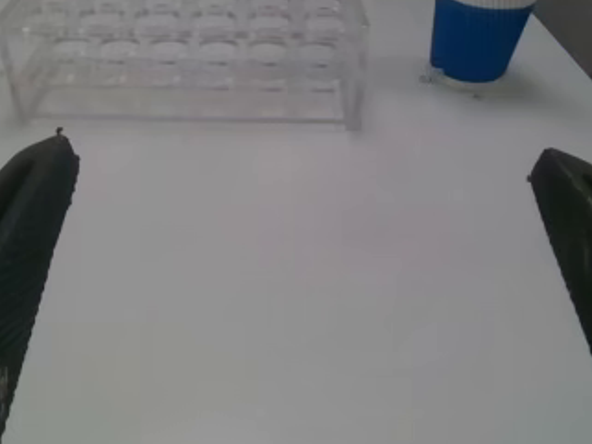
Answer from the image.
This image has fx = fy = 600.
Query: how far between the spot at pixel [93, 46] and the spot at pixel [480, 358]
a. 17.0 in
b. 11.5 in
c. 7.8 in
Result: b.
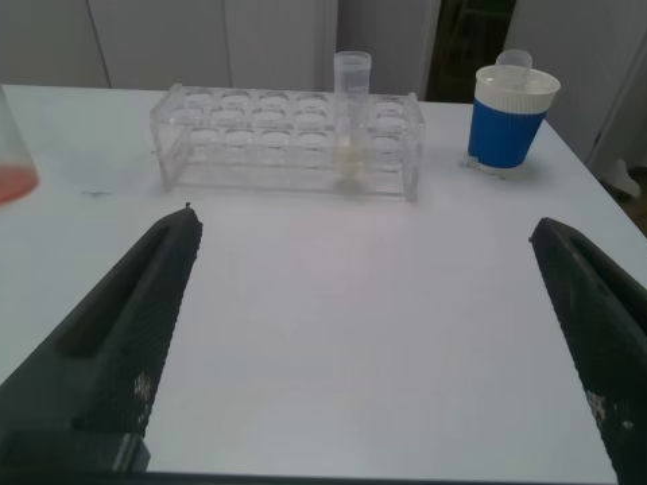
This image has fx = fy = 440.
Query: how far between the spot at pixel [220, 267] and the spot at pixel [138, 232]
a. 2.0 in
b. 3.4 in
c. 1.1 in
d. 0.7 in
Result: b.
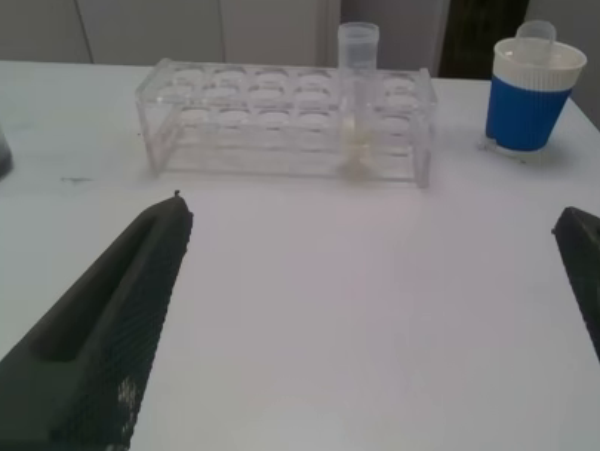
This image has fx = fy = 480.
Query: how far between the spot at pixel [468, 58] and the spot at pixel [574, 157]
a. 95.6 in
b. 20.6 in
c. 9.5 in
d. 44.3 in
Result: a.
